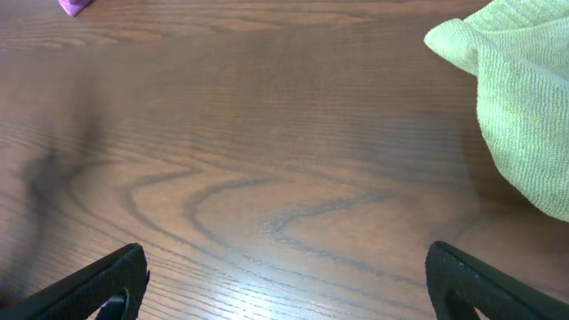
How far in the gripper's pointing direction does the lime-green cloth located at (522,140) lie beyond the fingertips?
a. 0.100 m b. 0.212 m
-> a
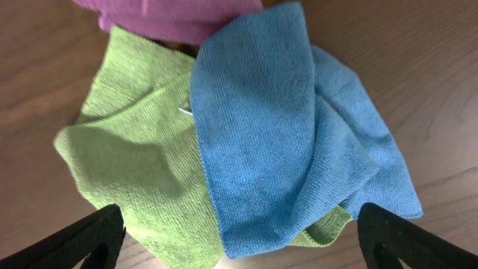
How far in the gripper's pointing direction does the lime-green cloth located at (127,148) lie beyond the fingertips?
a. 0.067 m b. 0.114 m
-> b
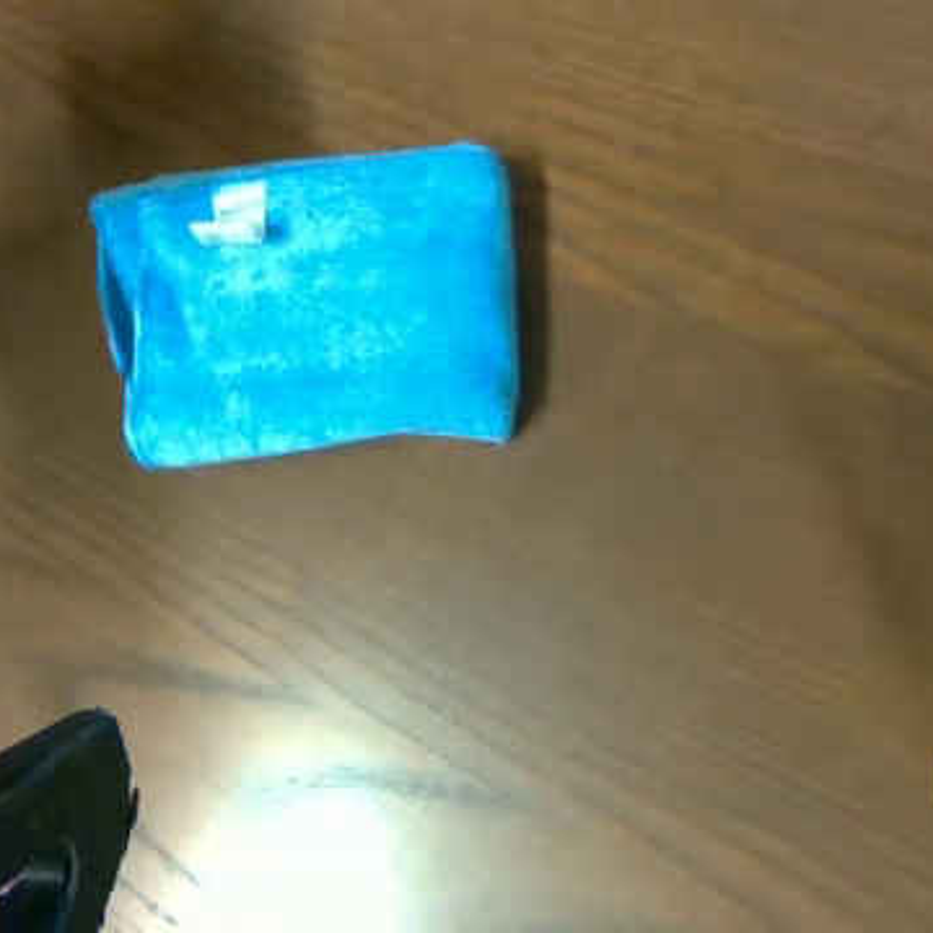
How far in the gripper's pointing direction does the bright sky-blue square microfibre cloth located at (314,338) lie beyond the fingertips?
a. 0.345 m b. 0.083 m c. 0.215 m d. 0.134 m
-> c
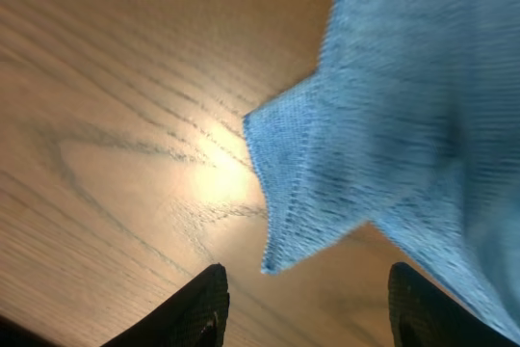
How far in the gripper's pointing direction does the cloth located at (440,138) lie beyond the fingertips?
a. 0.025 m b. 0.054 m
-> b
